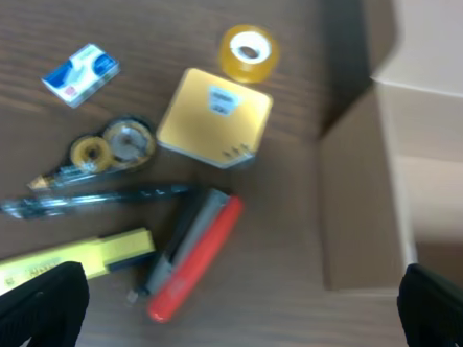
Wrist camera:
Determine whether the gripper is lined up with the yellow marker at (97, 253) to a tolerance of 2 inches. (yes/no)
no

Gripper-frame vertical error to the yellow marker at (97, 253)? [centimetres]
9 centimetres down

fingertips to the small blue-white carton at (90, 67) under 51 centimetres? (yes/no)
yes

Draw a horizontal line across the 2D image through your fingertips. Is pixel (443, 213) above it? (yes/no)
yes

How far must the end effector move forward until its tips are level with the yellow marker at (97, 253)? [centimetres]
11 centimetres

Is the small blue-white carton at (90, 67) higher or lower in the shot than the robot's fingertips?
higher

